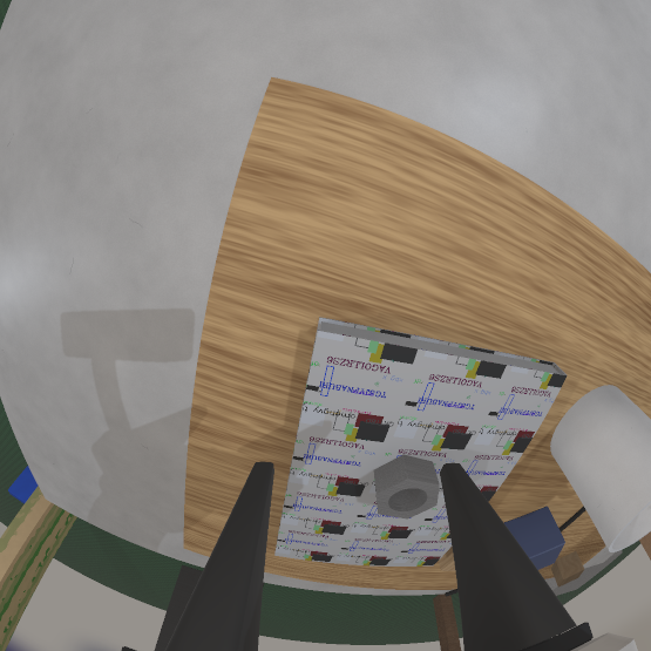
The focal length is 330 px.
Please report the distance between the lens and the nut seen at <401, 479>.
0.173 metres

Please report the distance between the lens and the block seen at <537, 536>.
0.220 metres

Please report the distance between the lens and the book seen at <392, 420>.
0.178 metres

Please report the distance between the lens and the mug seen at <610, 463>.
0.141 metres

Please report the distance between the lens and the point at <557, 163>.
0.134 metres

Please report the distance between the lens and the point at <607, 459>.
0.145 metres

